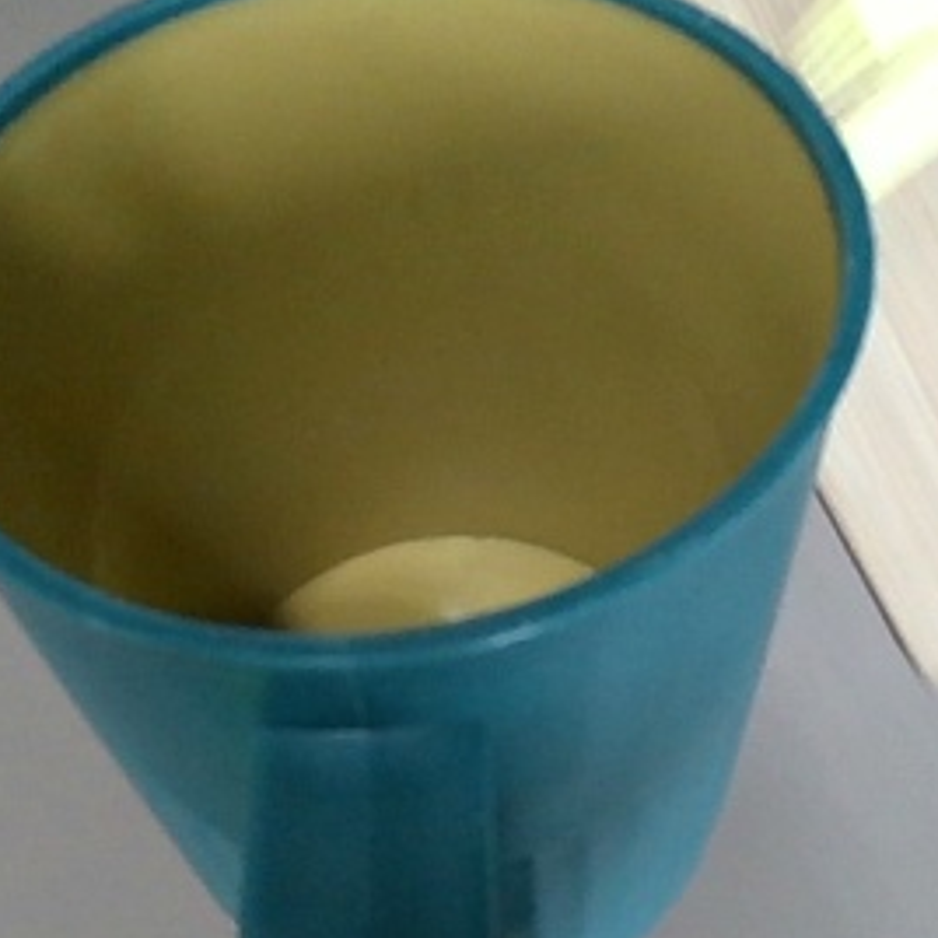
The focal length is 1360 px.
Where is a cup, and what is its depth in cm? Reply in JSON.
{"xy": [369, 323], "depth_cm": 16.4}
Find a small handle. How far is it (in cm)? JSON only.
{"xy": [369, 873], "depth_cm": 10.3}
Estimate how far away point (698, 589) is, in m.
0.11
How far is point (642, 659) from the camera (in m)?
0.11
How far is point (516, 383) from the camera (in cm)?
17.0
